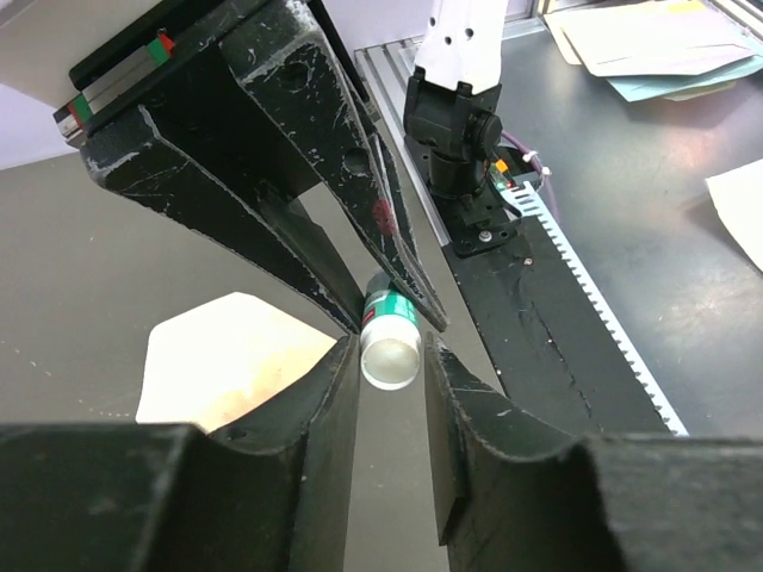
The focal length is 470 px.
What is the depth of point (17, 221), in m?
0.57
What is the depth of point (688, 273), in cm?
46.2
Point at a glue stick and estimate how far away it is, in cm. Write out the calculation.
Position in the image: (390, 339)
Endpoints: (361, 331), (419, 331)
Size in pixels = 419 − 361 = 58 px
Actual size ≈ 1.8 cm
Depth = focal length × actual size ÷ size in pixels = 470 × 1.8 ÷ 58 = 14.6 cm
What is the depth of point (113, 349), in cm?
46.5
